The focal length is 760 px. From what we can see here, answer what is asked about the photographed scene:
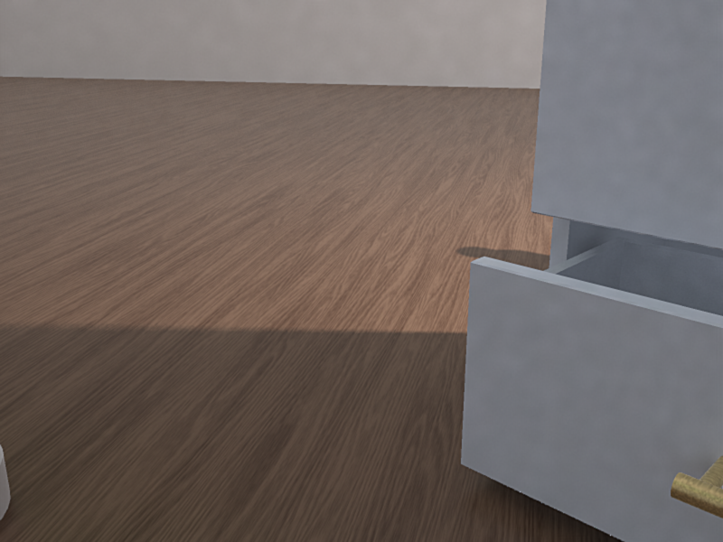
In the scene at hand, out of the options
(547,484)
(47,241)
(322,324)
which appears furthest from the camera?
(47,241)

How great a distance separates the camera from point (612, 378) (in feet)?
1.167

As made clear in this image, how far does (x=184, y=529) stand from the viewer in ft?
1.320

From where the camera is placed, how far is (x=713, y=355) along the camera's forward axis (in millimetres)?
320

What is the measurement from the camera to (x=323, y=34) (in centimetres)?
283.0

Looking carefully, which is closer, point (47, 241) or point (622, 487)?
point (622, 487)

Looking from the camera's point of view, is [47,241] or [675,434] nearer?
[675,434]

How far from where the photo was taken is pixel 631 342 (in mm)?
344

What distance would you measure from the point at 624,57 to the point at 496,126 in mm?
1464

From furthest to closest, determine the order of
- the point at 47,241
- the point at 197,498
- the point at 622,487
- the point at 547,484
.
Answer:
1. the point at 47,241
2. the point at 197,498
3. the point at 547,484
4. the point at 622,487

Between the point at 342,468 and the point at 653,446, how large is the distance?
0.607ft

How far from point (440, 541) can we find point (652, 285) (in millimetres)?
229

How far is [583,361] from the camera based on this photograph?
364 millimetres

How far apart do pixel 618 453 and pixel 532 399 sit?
49 millimetres

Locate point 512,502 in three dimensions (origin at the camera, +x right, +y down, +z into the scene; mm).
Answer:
(85, 130, 424)

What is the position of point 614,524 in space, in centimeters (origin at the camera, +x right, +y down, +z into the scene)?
(12.4, 12.5, 37.4)

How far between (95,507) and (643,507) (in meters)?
0.288

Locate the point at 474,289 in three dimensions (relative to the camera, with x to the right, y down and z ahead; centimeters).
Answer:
(6.0, 1.0, 39.9)

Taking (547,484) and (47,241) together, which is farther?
(47,241)

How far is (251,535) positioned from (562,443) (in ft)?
0.551

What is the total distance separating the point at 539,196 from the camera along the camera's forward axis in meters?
0.425

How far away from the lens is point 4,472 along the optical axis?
412 millimetres

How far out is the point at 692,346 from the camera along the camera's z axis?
1.067 feet
